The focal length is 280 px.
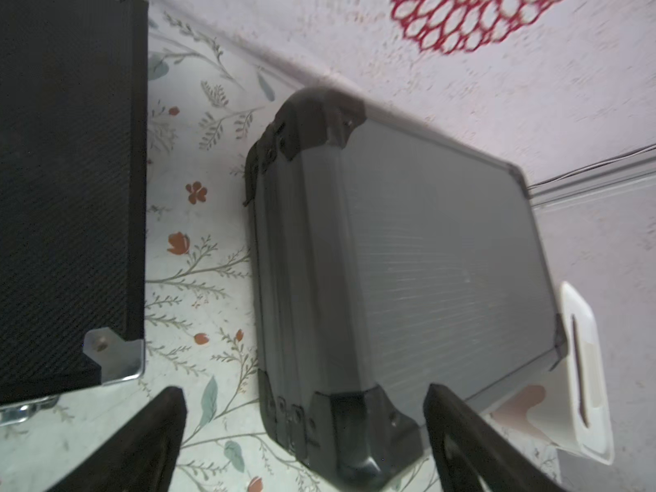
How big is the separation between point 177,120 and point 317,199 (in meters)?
0.139

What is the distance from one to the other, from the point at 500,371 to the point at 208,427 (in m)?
0.200

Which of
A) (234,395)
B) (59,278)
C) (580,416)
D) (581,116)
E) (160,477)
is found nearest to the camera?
(160,477)

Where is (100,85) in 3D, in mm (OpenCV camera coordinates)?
(-112, -74, 127)

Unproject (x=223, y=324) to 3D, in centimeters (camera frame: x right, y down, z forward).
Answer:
(-7.5, 5.2, 19.1)

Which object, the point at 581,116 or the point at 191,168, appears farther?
the point at 581,116

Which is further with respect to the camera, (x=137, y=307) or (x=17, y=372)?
(x=137, y=307)

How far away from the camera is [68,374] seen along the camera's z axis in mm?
102

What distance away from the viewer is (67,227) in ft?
0.365

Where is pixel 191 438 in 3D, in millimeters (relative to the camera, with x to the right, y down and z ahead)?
(-85, 112, 168)

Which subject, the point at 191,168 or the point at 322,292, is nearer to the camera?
the point at 322,292

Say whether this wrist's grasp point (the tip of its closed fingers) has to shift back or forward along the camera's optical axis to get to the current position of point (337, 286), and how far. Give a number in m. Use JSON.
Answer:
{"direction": "forward", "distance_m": 0.039}

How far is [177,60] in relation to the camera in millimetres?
208

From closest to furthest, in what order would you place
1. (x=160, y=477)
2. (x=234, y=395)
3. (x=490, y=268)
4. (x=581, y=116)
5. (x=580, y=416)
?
(x=160, y=477), (x=234, y=395), (x=490, y=268), (x=580, y=416), (x=581, y=116)

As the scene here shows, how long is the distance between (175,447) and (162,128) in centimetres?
19.0

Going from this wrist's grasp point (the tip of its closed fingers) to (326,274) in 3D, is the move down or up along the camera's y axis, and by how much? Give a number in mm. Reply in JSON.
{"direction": "up", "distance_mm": 36}

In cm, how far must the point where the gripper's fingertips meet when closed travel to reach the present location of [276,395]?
8.7

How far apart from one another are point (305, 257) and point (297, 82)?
220 millimetres

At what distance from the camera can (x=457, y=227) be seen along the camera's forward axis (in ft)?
0.673

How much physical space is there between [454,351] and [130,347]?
0.565 ft

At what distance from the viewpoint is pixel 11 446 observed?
0.407 ft

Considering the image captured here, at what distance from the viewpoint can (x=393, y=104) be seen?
357mm

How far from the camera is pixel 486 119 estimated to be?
1.276ft

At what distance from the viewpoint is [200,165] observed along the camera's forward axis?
8.01 inches

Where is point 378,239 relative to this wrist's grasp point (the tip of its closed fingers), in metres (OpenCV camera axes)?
(0.033, -0.053, 0.057)

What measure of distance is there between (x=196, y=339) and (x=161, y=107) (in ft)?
0.520

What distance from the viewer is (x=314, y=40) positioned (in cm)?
27.4
